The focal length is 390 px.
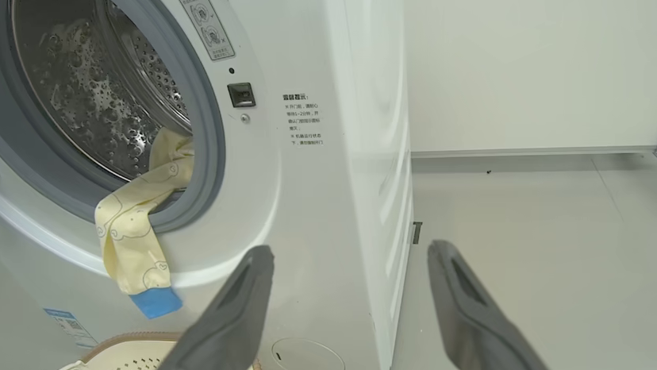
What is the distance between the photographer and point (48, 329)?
0.845 metres

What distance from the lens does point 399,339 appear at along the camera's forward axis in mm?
656

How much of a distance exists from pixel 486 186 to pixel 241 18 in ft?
2.785

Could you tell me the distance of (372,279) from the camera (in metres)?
0.458

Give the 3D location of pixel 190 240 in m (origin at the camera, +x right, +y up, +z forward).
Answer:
(-0.176, -0.072, 0.508)

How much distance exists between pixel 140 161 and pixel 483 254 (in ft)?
2.238

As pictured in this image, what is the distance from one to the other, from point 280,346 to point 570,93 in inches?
32.36

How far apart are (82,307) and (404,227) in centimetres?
56.8

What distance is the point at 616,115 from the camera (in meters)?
0.868

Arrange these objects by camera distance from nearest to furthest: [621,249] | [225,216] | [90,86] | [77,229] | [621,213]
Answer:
[225,216]
[77,229]
[90,86]
[621,249]
[621,213]

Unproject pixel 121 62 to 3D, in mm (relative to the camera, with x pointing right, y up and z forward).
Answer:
(-351, 209, 692)

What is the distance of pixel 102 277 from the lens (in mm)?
570

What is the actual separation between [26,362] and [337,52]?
888 mm

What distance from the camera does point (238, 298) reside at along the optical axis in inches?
3.43

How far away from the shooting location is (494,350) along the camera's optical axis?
0.073 metres

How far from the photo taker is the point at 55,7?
56.2 centimetres

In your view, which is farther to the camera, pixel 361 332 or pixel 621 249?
pixel 621 249

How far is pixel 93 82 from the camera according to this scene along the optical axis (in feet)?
2.129

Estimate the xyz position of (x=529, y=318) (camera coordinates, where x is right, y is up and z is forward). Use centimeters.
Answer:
(34.9, -23.2, 64.6)

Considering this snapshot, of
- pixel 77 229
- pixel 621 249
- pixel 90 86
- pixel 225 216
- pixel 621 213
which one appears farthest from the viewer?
pixel 621 213

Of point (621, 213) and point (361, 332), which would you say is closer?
point (361, 332)

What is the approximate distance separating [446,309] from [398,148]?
0.555m

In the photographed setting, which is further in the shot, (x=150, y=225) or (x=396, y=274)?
(x=396, y=274)
